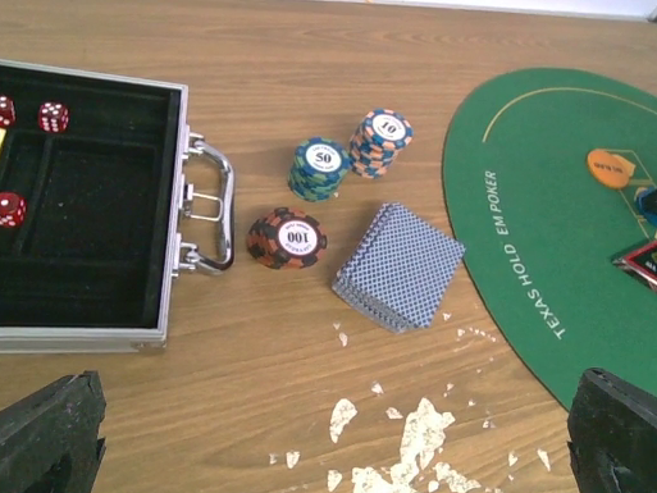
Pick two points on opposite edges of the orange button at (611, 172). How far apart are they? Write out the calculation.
Real size ≈ 4.8 cm
Edges: (591, 152), (625, 186)
Size in the image = √((625 - 591)² + (186 - 152)²) = 48 px
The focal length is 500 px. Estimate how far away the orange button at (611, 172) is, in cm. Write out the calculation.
Depth = focal length · real size / size in the image = 500 · 4.8 / 48 = 50.0 cm
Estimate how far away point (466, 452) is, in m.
0.32
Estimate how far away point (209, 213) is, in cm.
37.0
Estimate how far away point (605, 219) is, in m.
0.48
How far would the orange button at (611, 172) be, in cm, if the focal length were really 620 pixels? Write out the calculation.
Depth = focal length · real size / size in the image = 620 · 4.8 / 48 = 62.0 cm
